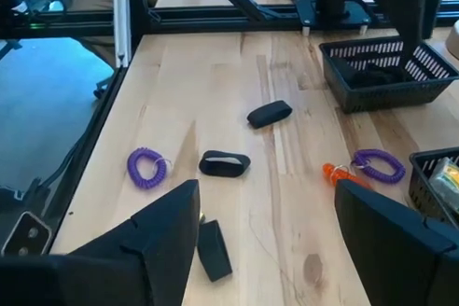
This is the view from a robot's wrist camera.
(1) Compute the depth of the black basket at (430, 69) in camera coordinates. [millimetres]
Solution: 422 millimetres.
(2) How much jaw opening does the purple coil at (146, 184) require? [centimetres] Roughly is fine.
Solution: 4 centimetres.
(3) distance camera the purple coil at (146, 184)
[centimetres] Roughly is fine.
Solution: 33 centimetres.
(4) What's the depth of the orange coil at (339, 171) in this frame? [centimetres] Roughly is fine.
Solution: 34 centimetres.
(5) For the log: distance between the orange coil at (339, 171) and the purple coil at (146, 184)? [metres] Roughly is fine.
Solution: 0.21 metres.
